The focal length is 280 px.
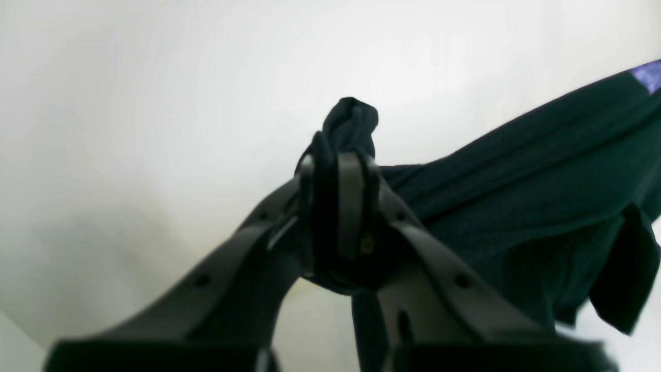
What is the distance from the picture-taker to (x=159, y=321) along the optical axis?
0.172 feet

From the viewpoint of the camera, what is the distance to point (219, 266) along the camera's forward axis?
67mm

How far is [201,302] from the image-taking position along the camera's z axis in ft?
0.185

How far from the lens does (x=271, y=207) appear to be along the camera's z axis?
9.3 cm
